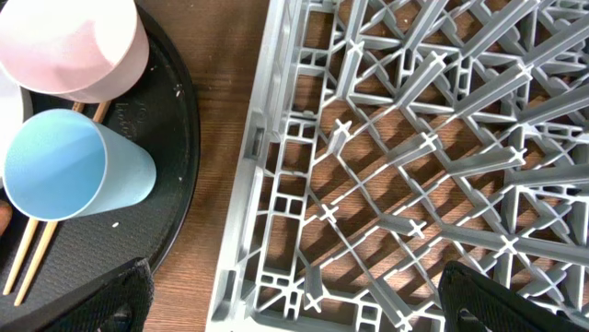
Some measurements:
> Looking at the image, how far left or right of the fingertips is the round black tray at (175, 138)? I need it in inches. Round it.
4 inches left
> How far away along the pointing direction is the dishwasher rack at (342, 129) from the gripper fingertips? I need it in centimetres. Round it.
about 11 centimetres
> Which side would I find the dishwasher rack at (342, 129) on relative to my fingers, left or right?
right
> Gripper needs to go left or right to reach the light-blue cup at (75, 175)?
left
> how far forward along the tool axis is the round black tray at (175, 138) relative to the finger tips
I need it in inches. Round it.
about 8 inches
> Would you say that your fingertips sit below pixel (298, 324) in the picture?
no
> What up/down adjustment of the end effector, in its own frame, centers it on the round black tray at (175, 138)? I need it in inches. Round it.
1 inch down
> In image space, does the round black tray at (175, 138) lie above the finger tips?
yes
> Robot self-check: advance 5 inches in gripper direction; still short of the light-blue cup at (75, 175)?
yes
